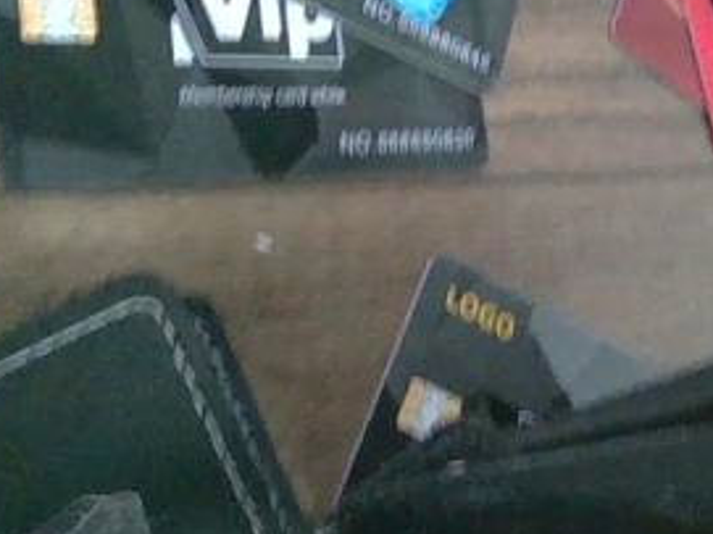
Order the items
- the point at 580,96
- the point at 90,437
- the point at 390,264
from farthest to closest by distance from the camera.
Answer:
the point at 580,96 → the point at 390,264 → the point at 90,437

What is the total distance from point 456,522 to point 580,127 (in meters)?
0.092

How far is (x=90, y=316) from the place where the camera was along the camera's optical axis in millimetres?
159

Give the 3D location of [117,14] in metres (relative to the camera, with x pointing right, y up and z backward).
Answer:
(-0.038, 0.040, -0.165)

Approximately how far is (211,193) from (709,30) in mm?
120

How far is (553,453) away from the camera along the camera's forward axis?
0.143m

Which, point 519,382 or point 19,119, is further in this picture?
point 519,382

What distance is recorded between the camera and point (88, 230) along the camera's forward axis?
0.161m

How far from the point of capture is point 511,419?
0.618 ft

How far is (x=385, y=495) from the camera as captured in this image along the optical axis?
0.510 ft

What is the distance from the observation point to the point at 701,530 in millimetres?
111

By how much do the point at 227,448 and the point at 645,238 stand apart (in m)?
0.096

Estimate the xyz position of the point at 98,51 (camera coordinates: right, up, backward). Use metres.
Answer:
(-0.040, 0.034, -0.164)

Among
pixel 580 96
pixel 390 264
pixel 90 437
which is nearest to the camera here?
pixel 90 437

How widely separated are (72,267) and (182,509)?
39 millimetres

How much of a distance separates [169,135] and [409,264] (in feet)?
0.154

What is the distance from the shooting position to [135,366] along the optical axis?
0.525 ft

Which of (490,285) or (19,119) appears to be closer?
(19,119)

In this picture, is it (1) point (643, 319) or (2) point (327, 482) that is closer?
(2) point (327, 482)

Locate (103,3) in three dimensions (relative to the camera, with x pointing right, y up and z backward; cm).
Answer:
(-3.9, 4.1, -16.4)

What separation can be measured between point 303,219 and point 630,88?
3.12 inches

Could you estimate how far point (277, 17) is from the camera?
0.177 meters

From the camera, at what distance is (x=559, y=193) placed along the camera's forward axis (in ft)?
0.651
